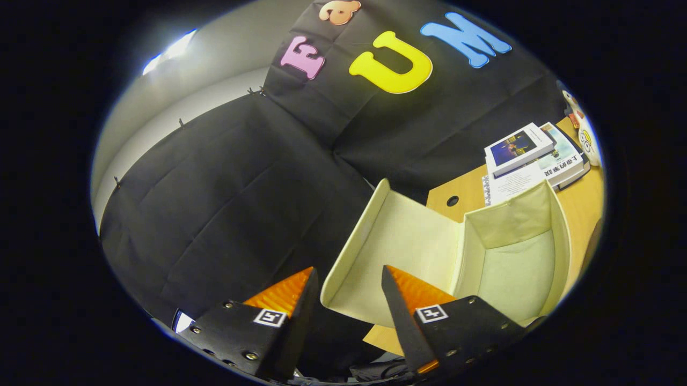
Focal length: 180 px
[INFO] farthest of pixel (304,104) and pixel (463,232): pixel (304,104)
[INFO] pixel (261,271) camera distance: 58.1 centimetres
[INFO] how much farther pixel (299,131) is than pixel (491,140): 44.5 centimetres
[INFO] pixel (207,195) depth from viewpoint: 57.3 centimetres
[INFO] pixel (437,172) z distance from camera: 78.3 centimetres
